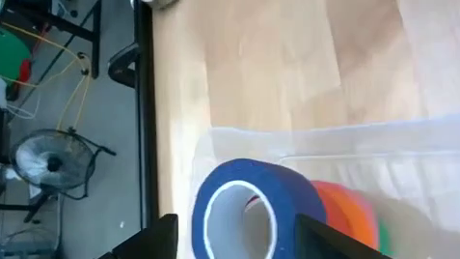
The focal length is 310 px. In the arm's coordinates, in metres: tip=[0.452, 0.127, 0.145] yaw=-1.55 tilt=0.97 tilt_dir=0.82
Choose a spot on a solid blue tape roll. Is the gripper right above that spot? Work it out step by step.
Solid blue tape roll: pixel (242, 241)
Spot straight below the gripper: (267, 231)
Offset right in the picture: about -0.022 m
Offset up in the picture: about -0.003 m
Picture right, in the arm's axes = (cos(yaw), sin(yaw)) = (cos(-1.55), sin(-1.55)) = (0.021, -1.000)
Picture up, in the arm's axes = (-sin(yaw), cos(yaw)) = (1.000, 0.021)
Move = offset right * picture right + offset up * picture up = -0.022 * (0.021, -1.000) + (-0.003) * (1.000, 0.021) = (-0.003, 0.022) m
New position = tip + move = (0.452, 0.127) + (-0.003, 0.022) = (0.449, 0.149) m
Length of the move = sqrt((-0.003)^2 + 0.022^2) = 0.022 m
Lined up (within 0.02 m)? 0.022 >= 0.02, so no
